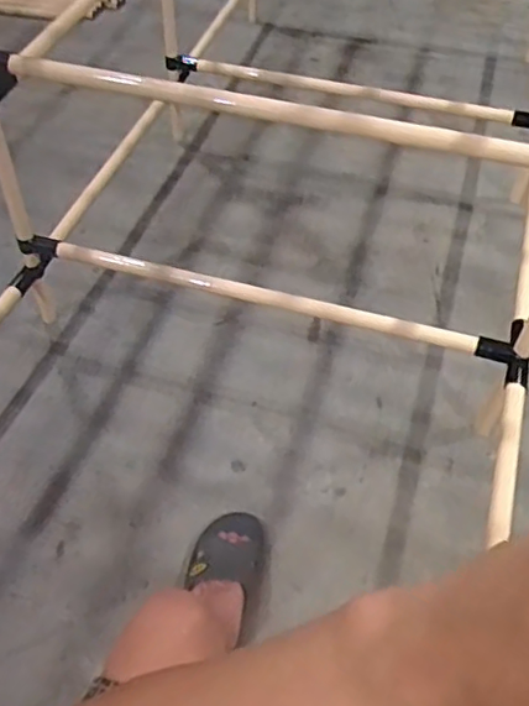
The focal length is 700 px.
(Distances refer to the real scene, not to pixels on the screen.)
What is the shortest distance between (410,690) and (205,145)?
1.607 meters

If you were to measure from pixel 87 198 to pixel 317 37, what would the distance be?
1.106m

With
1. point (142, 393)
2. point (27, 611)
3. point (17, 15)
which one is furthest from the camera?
point (17, 15)

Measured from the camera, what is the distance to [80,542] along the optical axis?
1092 millimetres

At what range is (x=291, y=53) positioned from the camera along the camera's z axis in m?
2.018

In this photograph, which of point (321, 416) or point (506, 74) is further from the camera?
point (506, 74)

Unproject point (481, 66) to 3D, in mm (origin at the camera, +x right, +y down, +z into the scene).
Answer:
(621, -821, 1984)

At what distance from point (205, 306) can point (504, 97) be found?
1.072 m

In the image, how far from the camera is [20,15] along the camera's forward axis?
2.286m

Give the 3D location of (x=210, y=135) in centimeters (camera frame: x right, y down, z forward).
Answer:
(-13.3, -54.0, 170.6)

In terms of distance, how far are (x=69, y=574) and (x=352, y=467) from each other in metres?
0.474

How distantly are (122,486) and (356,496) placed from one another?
14.92 inches

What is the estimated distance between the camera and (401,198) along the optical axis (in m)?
1.659

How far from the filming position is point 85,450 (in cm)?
117.8

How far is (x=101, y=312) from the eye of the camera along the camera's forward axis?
135.7 centimetres

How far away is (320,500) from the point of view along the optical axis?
1157mm

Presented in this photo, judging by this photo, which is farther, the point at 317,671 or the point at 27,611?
the point at 27,611

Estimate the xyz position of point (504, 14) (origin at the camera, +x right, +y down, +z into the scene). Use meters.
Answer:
(0.751, -1.058, 2.157)

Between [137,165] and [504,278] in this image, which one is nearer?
[504,278]

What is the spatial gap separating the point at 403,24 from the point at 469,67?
349 mm

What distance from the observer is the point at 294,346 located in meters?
1.356

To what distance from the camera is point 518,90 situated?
1879mm

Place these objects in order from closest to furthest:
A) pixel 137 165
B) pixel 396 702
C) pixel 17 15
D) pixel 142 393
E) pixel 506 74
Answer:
1. pixel 396 702
2. pixel 142 393
3. pixel 137 165
4. pixel 506 74
5. pixel 17 15
